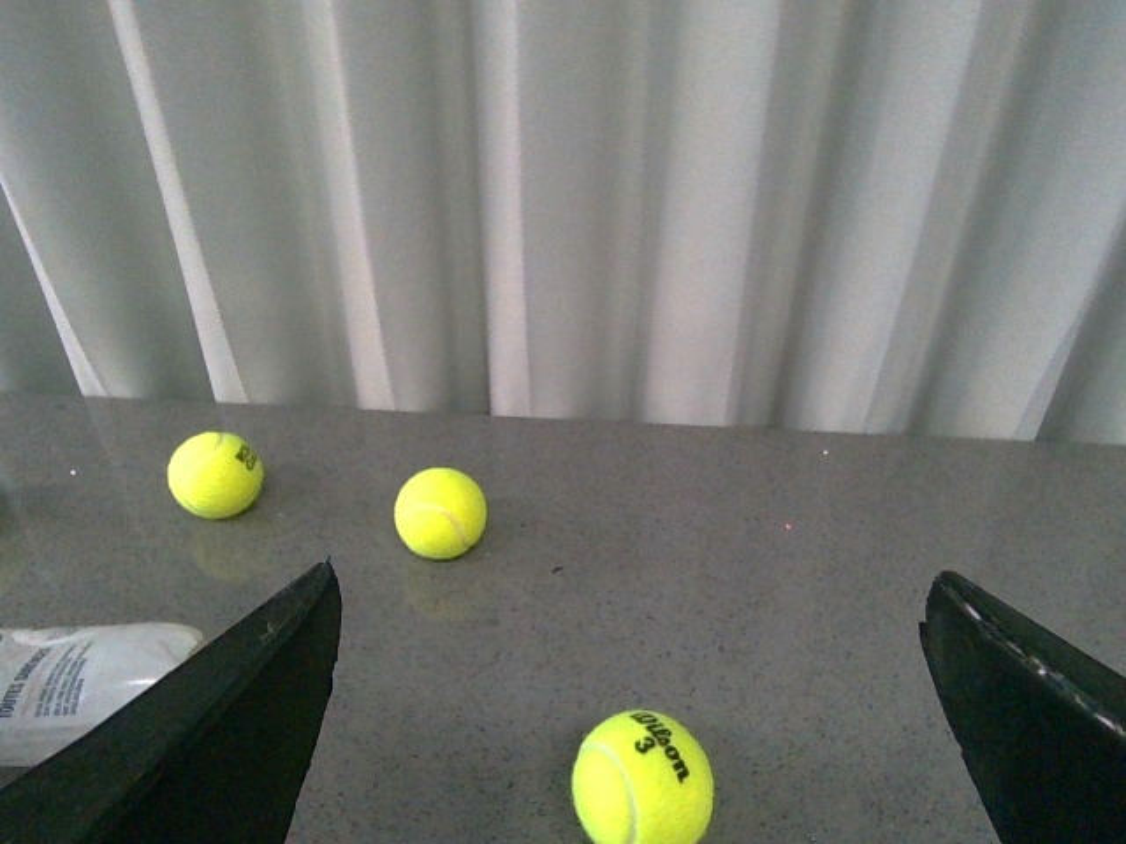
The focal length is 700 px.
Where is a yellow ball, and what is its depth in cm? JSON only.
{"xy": [643, 790], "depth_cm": 31.4}
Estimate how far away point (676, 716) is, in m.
0.414
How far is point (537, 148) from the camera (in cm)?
58.5
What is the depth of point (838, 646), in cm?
46.4
